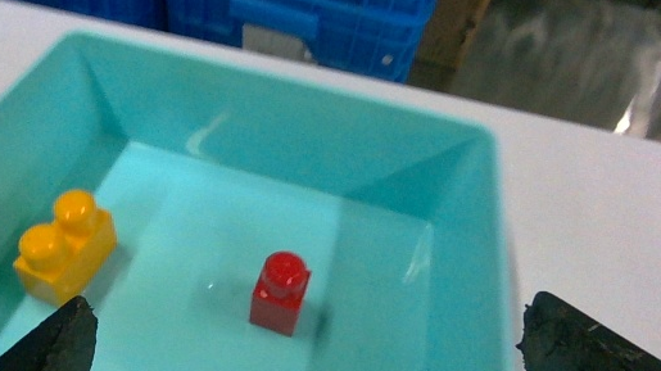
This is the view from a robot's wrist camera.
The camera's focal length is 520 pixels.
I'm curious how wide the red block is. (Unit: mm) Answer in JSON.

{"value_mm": 30}

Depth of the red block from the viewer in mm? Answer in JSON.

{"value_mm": 306}

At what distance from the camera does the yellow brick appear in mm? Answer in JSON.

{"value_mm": 308}

